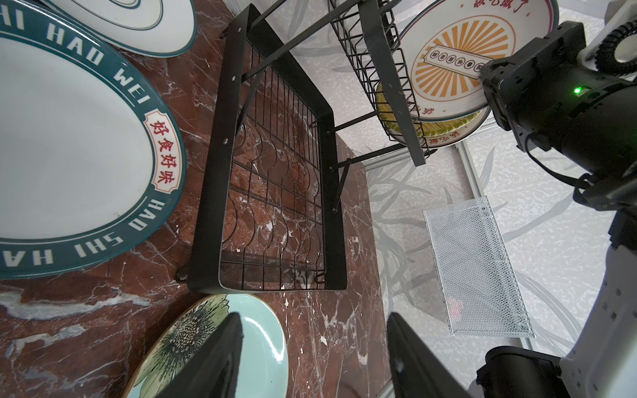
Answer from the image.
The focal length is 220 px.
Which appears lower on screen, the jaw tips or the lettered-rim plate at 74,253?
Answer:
The jaw tips.
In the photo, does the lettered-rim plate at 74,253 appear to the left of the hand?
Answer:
Yes.
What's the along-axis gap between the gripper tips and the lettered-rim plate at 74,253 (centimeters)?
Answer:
7.0 cm.
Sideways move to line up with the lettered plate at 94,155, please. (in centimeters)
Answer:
20.0 cm to the left.
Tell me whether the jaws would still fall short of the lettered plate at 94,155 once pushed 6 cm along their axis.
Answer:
Yes.
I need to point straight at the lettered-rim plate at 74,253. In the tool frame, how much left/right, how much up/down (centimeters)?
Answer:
18.3 cm to the left, 2.2 cm down.
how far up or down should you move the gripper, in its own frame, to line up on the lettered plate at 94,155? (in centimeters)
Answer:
3.0 cm up.
